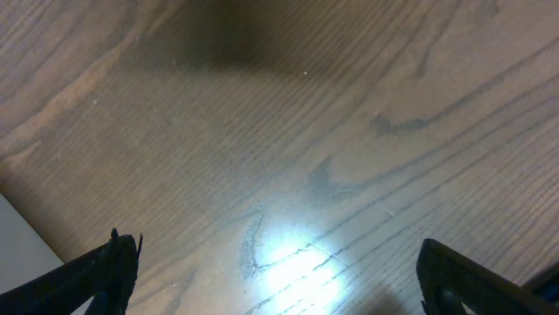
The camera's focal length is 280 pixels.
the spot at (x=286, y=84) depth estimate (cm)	24.1
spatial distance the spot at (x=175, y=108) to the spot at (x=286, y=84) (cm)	9.9
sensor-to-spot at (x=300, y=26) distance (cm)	23.5
